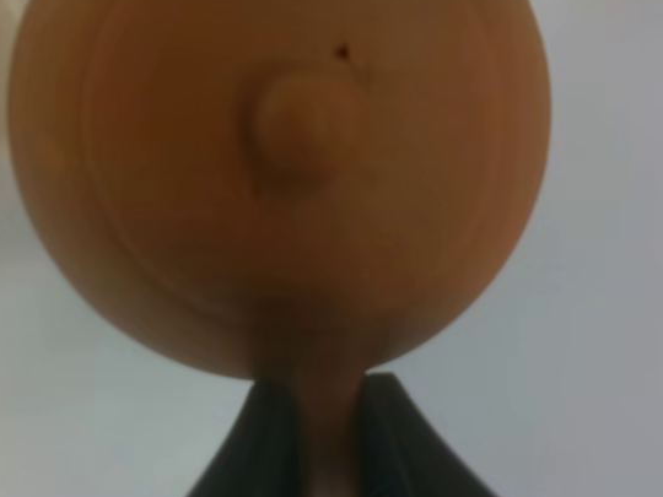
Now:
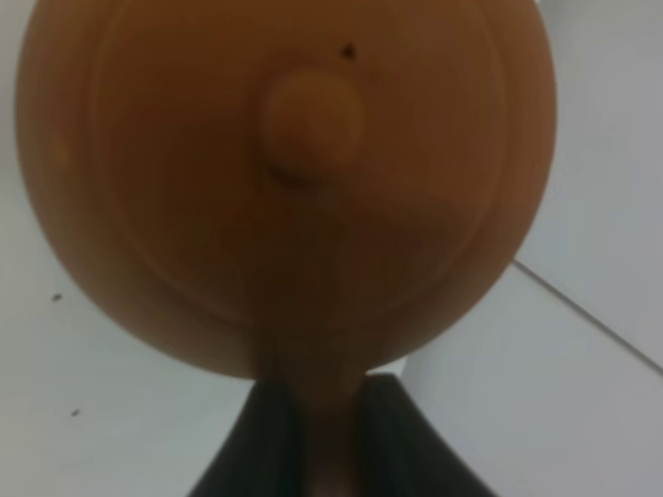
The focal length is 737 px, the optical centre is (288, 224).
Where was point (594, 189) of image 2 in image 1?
hidden
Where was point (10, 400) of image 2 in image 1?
out of view
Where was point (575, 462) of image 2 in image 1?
out of view
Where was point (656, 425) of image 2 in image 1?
out of view
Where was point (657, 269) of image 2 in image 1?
hidden
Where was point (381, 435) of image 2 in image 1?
on the gripper
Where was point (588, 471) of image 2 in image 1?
out of view
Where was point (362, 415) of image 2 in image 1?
on the gripper
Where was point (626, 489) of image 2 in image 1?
out of view
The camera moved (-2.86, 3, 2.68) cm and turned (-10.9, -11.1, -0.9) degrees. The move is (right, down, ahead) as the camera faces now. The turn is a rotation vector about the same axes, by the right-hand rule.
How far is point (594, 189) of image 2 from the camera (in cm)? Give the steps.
In image 1: hidden, so can't triangulate
Depth ≈ 33.5 cm
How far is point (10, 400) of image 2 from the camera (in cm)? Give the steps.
In image 1: out of view, so can't triangulate
Depth ≈ 25.0 cm
